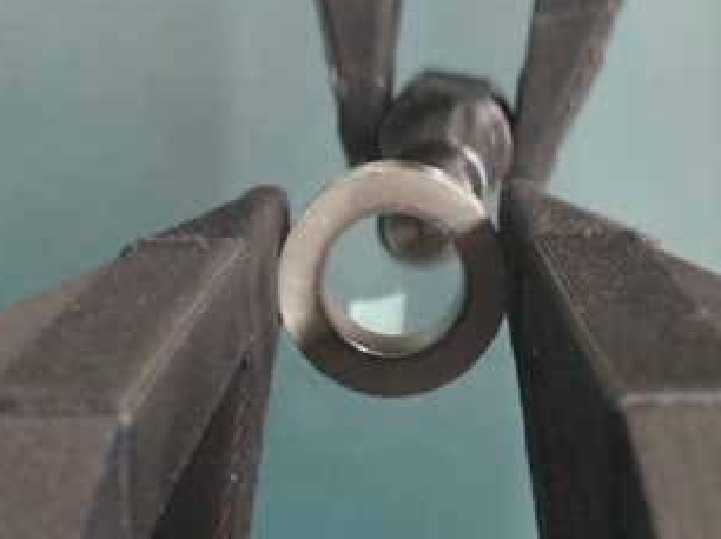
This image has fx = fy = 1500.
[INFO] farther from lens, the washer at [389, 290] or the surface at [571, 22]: The washer at [389, 290].
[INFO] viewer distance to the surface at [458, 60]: 376 millimeters.
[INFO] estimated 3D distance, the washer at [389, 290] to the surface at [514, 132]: 140 millimeters.
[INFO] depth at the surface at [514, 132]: 198 millimeters.
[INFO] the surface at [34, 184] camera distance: 337 millimeters.
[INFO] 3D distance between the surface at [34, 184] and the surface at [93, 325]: 241 millimeters.
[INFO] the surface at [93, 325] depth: 104 millimeters.
